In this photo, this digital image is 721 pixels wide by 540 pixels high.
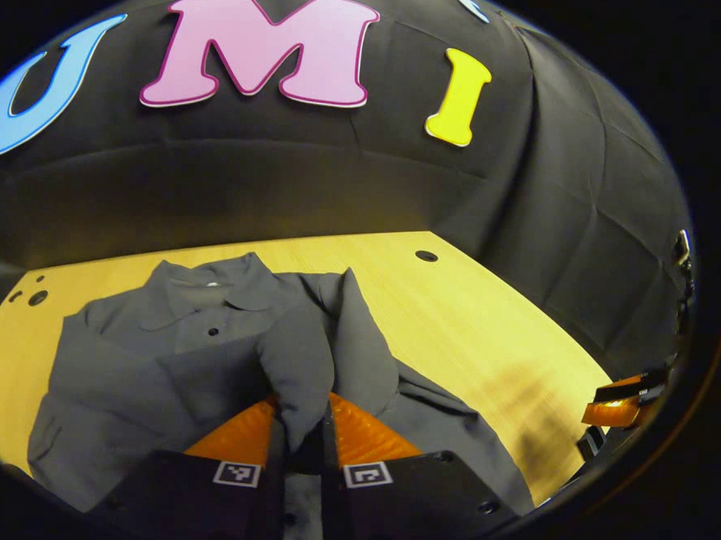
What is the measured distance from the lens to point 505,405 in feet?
0.89

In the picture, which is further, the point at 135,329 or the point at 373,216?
the point at 373,216

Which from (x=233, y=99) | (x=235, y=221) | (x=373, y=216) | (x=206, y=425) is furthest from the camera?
(x=373, y=216)

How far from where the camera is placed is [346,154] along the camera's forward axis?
0.43 metres

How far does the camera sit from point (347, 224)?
1.857 feet

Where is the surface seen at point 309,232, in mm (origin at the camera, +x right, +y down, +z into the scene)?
(-105, -92, 539)

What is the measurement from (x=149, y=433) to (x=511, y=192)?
0.86 m

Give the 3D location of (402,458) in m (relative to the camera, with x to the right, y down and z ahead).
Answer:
(0.020, 0.074, 0.069)

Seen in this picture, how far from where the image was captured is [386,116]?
1.302 feet

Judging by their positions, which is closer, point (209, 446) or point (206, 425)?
point (209, 446)

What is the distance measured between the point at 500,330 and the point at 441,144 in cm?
42.8

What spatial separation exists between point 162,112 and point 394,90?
383mm

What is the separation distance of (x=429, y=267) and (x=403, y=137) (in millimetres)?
300

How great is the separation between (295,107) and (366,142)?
149 mm

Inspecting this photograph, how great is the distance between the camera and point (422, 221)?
655mm

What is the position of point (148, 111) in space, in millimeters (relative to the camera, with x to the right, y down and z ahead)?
(-282, -275, 213)

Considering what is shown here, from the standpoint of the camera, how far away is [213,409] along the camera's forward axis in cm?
17.9

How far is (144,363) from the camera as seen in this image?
20.0cm

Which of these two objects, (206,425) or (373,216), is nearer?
(206,425)

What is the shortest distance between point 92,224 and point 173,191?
0.19 metres

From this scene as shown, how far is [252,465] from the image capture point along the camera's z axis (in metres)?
0.06

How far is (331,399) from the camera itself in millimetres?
129

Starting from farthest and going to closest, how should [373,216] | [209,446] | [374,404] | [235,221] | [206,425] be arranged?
[373,216]
[235,221]
[374,404]
[206,425]
[209,446]
